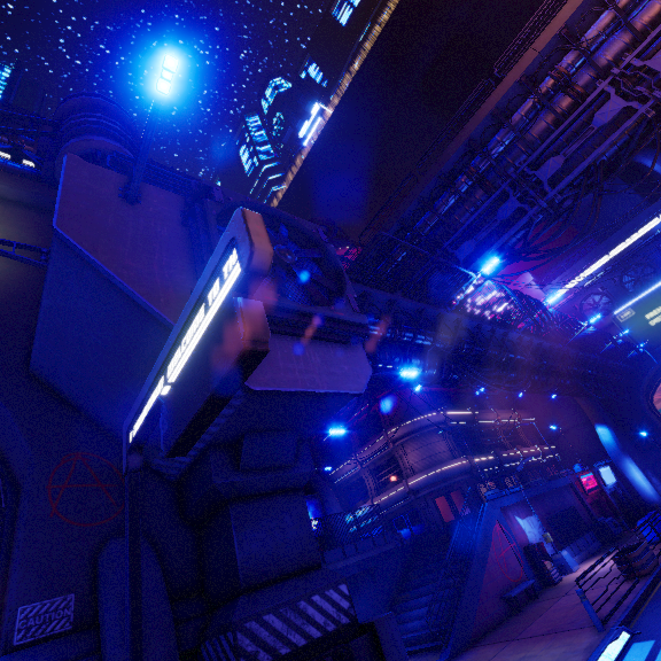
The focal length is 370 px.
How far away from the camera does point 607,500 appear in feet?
102

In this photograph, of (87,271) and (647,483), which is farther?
(647,483)

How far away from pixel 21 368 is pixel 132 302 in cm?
518

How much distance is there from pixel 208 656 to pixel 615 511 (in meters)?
36.2

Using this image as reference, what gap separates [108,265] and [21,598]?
6.80m

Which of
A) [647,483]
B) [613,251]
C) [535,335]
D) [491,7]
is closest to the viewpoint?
[535,335]

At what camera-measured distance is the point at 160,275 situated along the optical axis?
791 centimetres

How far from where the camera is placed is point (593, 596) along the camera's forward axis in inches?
569

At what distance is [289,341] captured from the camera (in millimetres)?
8958

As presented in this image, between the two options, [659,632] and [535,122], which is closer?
[659,632]

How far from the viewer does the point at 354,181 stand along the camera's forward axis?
248 ft

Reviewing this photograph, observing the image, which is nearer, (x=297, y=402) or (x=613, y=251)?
(x=297, y=402)

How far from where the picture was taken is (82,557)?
8.28m

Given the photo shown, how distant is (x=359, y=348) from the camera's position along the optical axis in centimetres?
1050

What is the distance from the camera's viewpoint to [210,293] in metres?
4.61

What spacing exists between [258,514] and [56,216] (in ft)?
25.5

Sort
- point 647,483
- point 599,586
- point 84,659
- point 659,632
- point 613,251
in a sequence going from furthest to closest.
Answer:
1. point 613,251
2. point 647,483
3. point 599,586
4. point 659,632
5. point 84,659

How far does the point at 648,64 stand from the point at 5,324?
23791 mm

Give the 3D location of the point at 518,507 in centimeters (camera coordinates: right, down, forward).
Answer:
(1194, 1125, 2297)

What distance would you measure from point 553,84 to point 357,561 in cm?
2612

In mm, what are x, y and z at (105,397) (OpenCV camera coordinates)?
(-5666, 1691, 9397)

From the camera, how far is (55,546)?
815 cm

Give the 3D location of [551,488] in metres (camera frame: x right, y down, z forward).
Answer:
(16.14, 11.51, 26.33)
